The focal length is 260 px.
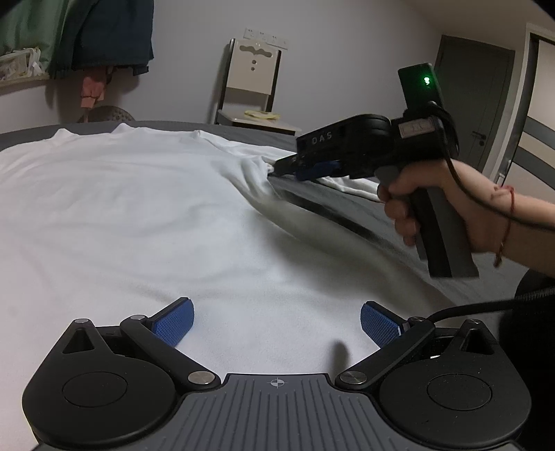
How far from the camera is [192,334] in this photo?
128 mm

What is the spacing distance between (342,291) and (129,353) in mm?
147

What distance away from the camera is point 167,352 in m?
0.071

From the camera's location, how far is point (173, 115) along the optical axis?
1406mm

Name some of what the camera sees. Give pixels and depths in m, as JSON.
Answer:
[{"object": "grey door", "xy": [475, 103], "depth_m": 1.584}, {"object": "grey bed", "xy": [350, 211], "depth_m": 0.322}, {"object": "pale chair", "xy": [255, 90], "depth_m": 1.458}, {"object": "white long-sleeved shirt", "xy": [138, 207], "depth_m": 0.202}]

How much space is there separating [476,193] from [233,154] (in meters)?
0.336

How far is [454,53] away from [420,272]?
2.811 m

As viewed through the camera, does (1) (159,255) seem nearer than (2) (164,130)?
Yes

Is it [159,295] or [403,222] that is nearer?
[159,295]

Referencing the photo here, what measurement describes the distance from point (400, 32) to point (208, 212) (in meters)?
2.508

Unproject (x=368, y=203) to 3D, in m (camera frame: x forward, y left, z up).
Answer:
(0.369, -0.138, 0.053)

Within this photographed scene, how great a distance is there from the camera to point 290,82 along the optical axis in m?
1.560

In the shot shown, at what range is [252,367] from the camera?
11.9 cm

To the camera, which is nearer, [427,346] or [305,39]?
[427,346]

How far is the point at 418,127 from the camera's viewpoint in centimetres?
16.1

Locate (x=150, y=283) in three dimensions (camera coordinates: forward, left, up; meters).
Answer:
(0.140, 0.075, -0.027)

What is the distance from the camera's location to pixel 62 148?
27.0 cm

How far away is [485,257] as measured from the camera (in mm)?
345
